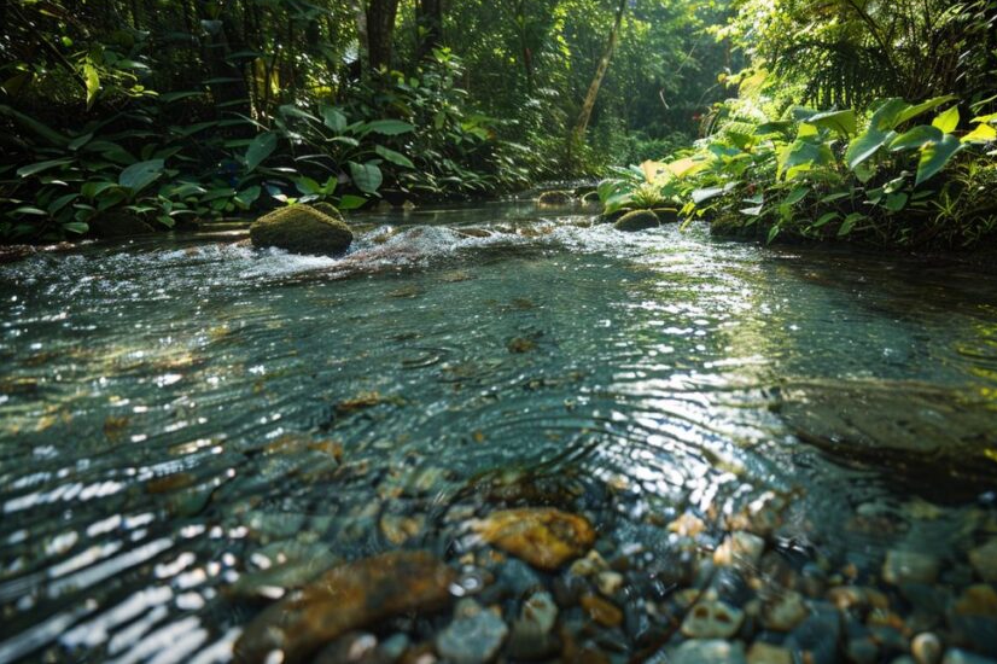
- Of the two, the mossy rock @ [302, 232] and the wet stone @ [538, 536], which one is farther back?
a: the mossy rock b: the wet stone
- a: the mossy rock
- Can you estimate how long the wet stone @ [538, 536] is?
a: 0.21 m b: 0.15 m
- b: 0.15 m
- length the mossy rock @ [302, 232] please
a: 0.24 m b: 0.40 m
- b: 0.40 m
